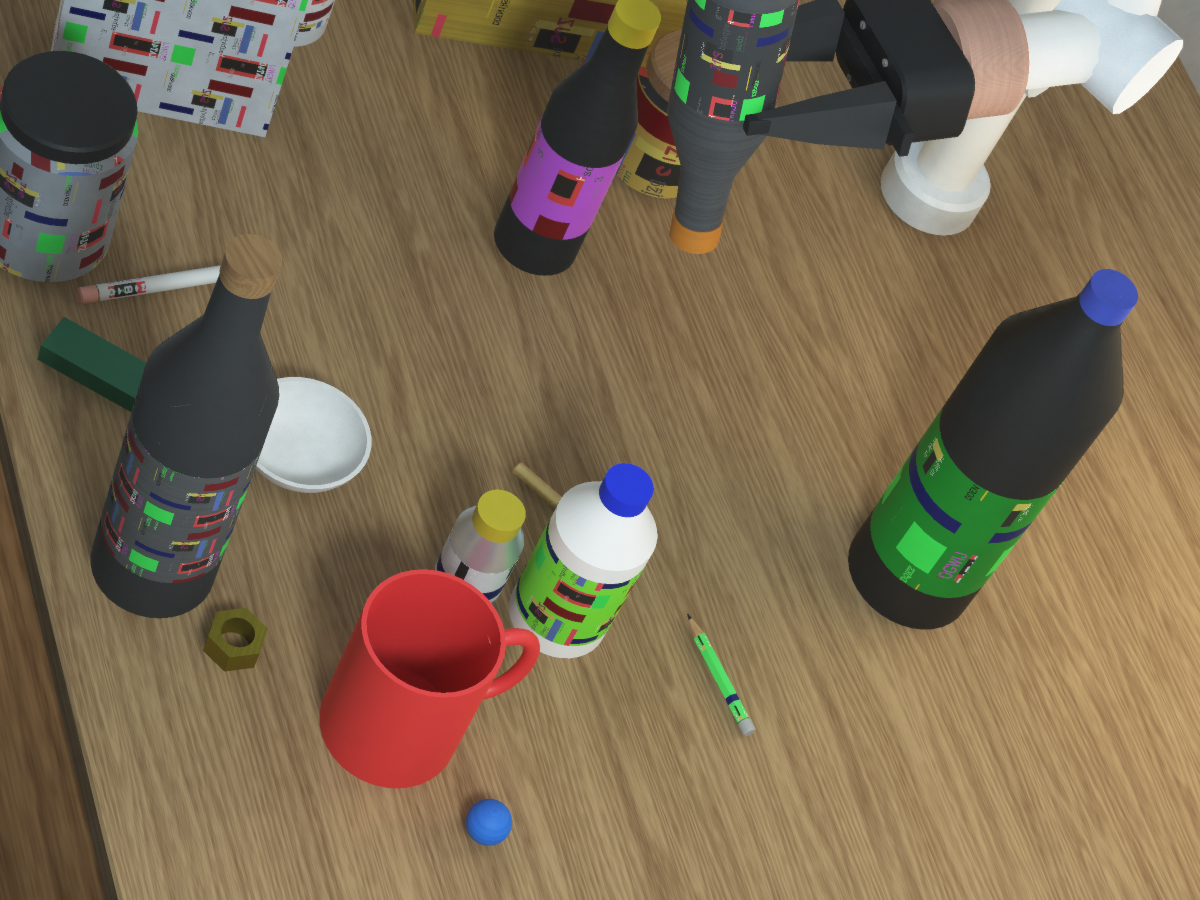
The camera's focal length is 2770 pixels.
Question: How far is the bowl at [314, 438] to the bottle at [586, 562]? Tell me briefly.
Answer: I'd say 0.7 ft.

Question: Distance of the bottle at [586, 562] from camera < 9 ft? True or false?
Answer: true

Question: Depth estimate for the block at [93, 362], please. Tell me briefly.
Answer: About 5.7 ft.

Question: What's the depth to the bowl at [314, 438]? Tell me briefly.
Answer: Estimated at 5.8 ft.

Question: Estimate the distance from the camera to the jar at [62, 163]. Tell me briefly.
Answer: It's about 5.5 ft away.

